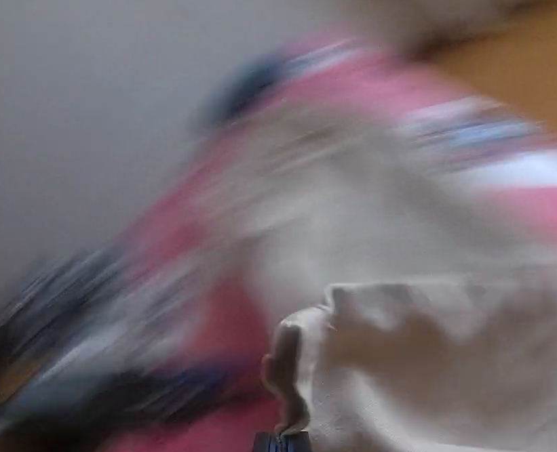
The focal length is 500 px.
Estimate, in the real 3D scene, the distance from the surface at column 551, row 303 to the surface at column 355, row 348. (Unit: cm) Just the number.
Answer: 13.1
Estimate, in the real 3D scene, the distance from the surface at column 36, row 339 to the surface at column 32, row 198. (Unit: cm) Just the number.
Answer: 143.7
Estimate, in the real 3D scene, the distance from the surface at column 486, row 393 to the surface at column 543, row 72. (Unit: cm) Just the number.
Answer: 128.5
